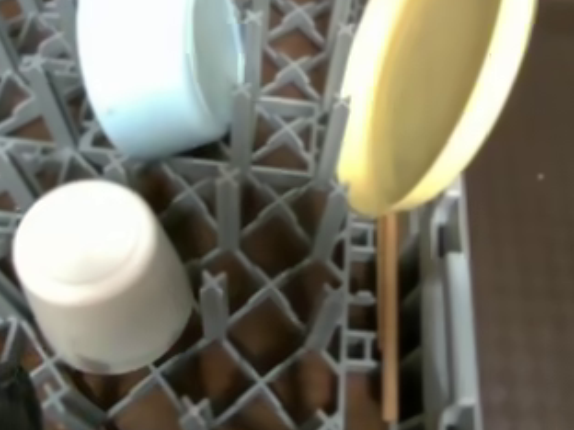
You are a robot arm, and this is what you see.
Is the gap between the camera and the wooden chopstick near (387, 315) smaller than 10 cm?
no
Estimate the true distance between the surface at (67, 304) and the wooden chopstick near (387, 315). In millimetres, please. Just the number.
170
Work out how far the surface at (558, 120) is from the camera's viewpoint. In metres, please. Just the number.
0.432
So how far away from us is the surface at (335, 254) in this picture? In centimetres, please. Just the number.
36.5
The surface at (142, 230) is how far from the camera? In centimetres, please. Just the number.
25.4
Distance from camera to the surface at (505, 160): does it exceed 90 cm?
no
